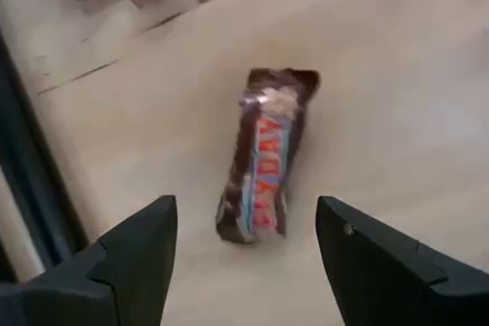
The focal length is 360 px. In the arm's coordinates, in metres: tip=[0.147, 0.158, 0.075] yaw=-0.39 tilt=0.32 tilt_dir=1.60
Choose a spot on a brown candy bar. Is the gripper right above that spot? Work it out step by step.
Brown candy bar: at (263, 156)
Going straight down, the gripper lands at: (257, 186)
Offset right in the image ≈ 0.003 m
Offset up in the image ≈ 0.013 m
Image right, in the arm's axes = (cos(yaw), sin(yaw)) = (cos(-0.39), sin(-0.39)) = (0.925, -0.380)
Image up, in the arm's axes = (-sin(yaw), cos(yaw)) = (0.380, 0.925)
Move = offset right × image right + offset up × image up = 0.003 × (0.925, -0.380) + 0.013 × (0.380, 0.925) = (0.008, 0.011) m
Target = tip + move = (0.147, 0.158) + (0.008, 0.011) = (0.155, 0.169) m
Length of the move = √(0.008² + 0.011²) = 0.014 m
Lined up (within 0.02 m)? 0.014 < 0.02, so yes
